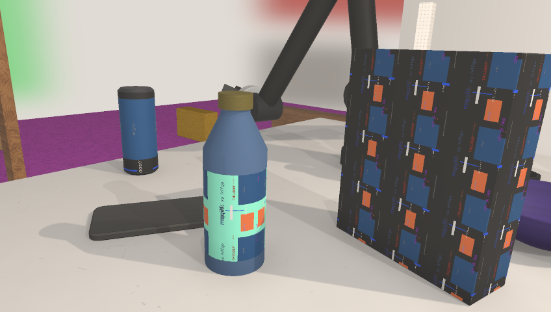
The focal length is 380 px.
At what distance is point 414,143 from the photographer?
1.098 feet

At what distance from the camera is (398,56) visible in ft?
1.11

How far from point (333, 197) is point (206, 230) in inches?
9.35

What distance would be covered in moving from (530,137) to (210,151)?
0.26 metres

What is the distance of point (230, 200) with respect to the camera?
1.046 ft

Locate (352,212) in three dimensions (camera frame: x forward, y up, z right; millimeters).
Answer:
(414, -62, 85)

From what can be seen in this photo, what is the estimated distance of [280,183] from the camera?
575 millimetres

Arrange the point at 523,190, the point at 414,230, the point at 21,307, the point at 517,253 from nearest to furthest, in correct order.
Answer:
the point at 21,307, the point at 523,190, the point at 414,230, the point at 517,253

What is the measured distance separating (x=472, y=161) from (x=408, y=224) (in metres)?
0.09

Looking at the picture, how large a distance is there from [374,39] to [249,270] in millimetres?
442

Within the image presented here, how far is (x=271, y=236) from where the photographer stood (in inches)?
16.23

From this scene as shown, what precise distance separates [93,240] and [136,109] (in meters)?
0.23

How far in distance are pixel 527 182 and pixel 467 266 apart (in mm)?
86

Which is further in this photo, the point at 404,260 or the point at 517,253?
the point at 517,253

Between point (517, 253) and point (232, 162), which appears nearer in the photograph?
point (232, 162)

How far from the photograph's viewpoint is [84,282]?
0.32 meters

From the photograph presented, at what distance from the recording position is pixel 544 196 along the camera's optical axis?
47.9cm

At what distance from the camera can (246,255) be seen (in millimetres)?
337

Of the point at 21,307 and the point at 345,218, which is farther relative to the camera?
the point at 345,218

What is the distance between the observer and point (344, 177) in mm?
417

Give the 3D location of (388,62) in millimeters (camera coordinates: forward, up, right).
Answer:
(348, 87, 105)

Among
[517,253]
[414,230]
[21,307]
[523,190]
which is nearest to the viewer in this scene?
[21,307]

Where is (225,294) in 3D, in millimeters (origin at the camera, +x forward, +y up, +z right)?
(314, -116, -42)
